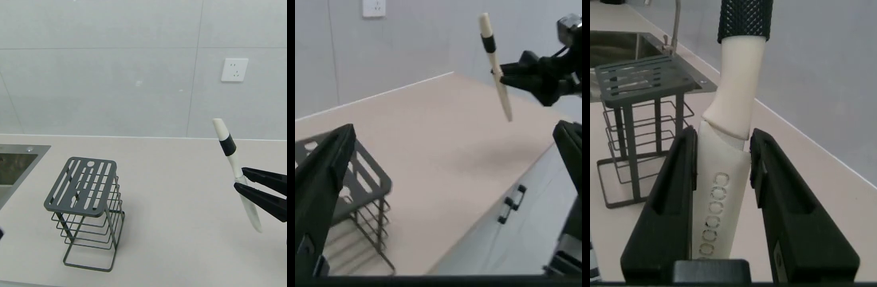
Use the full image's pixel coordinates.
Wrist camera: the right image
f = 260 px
Could you figure out which of the surface at (590, 75) and the surface at (722, 127) is farther away?
=> The surface at (590, 75).
Please report the distance between the lens and the knife at (726, 143). Report lengths in centimeters.
=> 10.9 cm.
depth from camera for the surface at (823, 173)
Report lengths in centimeters.
=> 57.4 cm.
the depth at the surface at (742, 45) in centimeters?
=> 10.0 cm.
distance from camera to the surface at (643, 130) in centimeters?
=> 58.3 cm.
Checking: how far is the surface at (845, 205) from my camera right now in centimeters?
=> 51.2 cm.
